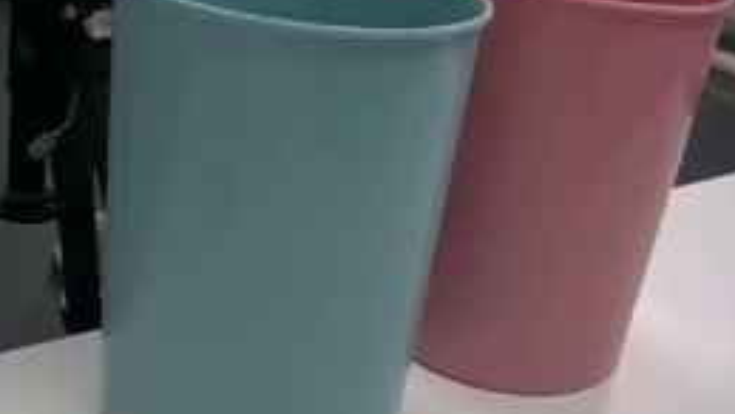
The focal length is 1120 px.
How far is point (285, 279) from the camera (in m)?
0.452
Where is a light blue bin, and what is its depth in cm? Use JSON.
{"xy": [276, 216], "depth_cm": 44.1}
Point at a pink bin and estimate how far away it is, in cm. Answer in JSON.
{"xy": [571, 160], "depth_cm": 55.5}
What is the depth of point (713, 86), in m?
1.812
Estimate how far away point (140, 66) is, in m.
0.440
